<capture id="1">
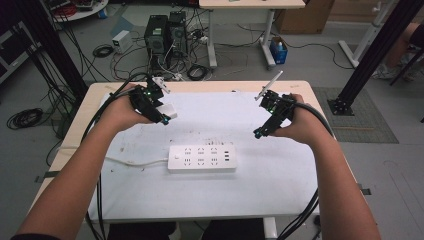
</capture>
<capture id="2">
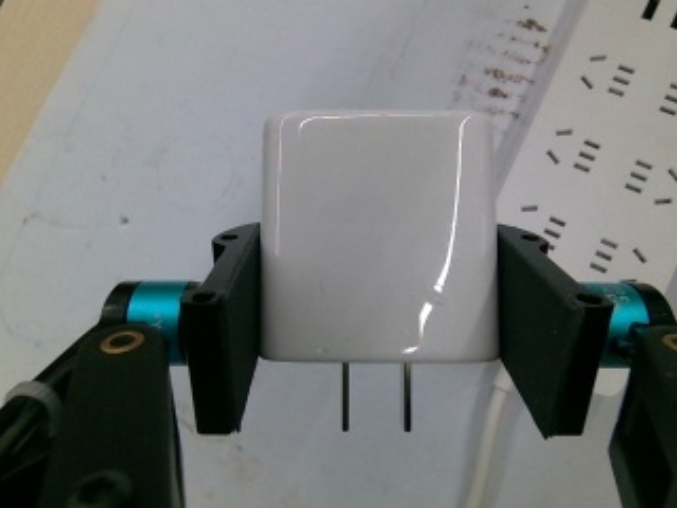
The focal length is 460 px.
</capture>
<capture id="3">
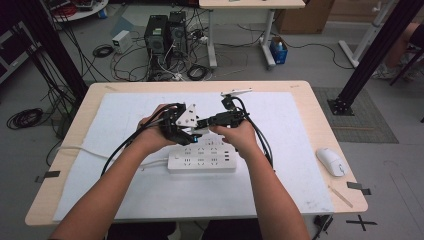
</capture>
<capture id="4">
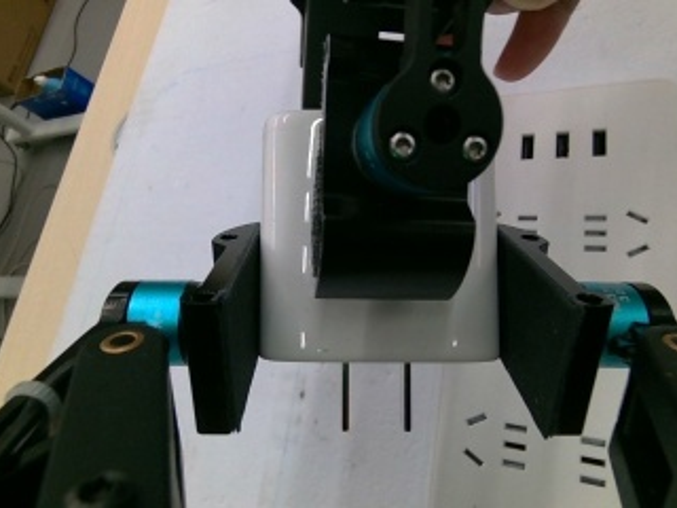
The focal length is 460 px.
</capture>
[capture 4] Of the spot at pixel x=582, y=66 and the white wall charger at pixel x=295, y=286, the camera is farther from the spot at pixel x=582, y=66.
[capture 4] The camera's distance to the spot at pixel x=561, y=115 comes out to 20.4 cm.
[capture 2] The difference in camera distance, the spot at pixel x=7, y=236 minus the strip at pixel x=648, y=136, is 7.0 cm.
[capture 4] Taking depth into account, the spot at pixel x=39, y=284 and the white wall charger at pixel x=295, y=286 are 39.1 cm apart.
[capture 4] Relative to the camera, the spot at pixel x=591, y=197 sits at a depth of 18.8 cm.
